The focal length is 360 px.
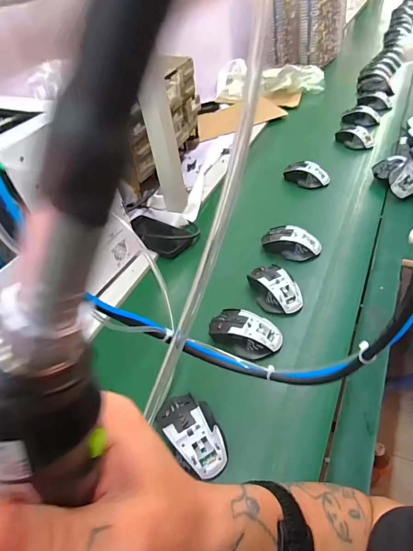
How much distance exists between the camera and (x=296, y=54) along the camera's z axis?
1604mm

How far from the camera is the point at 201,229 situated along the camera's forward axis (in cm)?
82.7

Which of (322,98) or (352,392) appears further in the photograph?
(322,98)

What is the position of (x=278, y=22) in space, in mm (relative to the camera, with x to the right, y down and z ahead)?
(300, -989, 1556)

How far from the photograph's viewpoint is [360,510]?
256 millimetres

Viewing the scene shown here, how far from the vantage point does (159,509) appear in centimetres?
12.9

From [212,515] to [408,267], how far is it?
2.109ft

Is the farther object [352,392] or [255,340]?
[255,340]

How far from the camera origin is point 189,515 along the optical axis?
15.4cm

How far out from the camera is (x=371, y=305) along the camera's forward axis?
58.3 centimetres

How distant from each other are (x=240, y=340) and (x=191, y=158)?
68.6 cm

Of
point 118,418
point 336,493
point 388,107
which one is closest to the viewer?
point 118,418

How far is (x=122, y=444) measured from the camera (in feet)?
0.475

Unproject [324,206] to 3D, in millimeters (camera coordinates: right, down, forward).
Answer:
(285, -159, 867)

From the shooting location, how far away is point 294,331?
0.588 m

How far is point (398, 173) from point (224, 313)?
529 mm

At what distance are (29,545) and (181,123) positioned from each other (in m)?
0.991

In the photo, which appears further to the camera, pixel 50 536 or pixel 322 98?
pixel 322 98

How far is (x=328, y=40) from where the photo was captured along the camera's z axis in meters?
1.559

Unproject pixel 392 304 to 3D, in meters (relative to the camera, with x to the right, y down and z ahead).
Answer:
(0.313, 0.050, 0.578)

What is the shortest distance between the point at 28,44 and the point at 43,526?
0.884 meters

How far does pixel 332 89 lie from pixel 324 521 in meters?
1.698

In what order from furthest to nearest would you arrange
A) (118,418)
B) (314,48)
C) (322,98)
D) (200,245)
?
1. (314,48)
2. (322,98)
3. (200,245)
4. (118,418)
